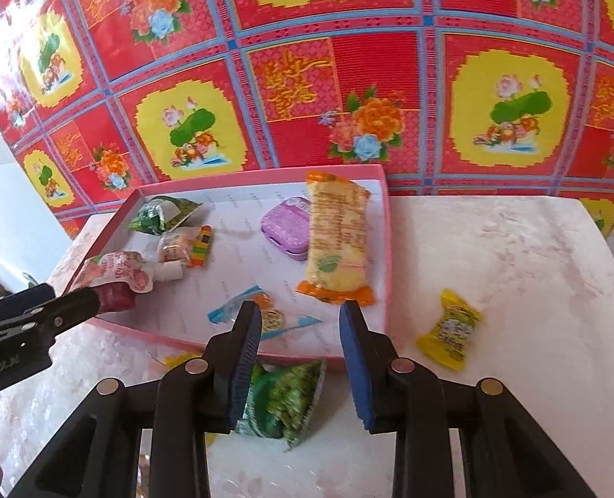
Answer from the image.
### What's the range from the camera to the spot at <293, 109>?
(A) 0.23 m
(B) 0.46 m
(A)

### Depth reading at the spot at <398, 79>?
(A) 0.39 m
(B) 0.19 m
(B)

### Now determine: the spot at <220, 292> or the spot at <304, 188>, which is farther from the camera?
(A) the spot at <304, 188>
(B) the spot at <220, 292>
(A)

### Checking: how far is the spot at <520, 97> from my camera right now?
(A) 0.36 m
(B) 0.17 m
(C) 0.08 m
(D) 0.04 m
(B)

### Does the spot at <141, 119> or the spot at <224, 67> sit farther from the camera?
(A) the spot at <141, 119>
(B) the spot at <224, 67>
(A)

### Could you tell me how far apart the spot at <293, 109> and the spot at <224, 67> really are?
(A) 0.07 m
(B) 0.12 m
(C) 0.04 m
(A)

